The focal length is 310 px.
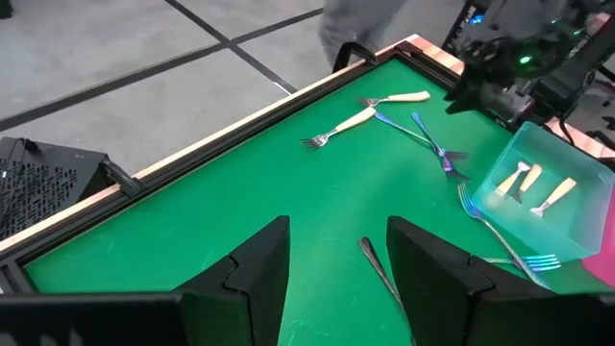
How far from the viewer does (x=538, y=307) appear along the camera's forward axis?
4.4 cm

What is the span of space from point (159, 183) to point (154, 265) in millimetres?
122

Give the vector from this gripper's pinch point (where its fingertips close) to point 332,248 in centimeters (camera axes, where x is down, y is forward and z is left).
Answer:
(8.7, 34.7, -2.1)

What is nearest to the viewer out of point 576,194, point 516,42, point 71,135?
point 516,42

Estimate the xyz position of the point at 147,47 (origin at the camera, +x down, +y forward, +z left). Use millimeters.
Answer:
(-824, 1982, 1049)

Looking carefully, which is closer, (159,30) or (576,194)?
(576,194)

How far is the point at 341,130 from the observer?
1.989ft

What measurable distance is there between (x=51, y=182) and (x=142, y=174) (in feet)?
1.506

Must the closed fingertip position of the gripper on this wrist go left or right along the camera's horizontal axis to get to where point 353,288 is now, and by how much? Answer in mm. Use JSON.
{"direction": "right", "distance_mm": 48}

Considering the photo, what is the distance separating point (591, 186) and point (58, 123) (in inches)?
79.94

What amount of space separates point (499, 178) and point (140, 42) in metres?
2.207

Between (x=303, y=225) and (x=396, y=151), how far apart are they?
0.838 feet

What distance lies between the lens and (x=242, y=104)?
6.006 feet

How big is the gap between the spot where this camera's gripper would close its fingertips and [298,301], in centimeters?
32.6

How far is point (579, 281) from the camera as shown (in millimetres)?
503

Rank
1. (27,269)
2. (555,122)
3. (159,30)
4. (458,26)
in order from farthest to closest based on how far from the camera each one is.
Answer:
1. (458,26)
2. (159,30)
3. (555,122)
4. (27,269)

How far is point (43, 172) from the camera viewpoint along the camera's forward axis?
0.736 meters

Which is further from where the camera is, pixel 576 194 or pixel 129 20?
pixel 129 20

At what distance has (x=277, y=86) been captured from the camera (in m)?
1.988

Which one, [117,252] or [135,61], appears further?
[135,61]

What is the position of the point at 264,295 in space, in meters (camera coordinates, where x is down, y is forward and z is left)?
(0.027, 0.069, 0.010)

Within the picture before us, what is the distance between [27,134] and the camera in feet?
4.730

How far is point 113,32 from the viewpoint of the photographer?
6.614 ft

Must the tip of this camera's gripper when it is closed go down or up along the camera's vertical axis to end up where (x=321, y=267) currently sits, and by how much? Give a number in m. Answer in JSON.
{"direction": "down", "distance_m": 0.109}

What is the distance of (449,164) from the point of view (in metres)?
0.607

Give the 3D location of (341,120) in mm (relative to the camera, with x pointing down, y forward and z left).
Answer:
(-111, 629, -62)

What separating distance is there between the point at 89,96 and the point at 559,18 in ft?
6.470
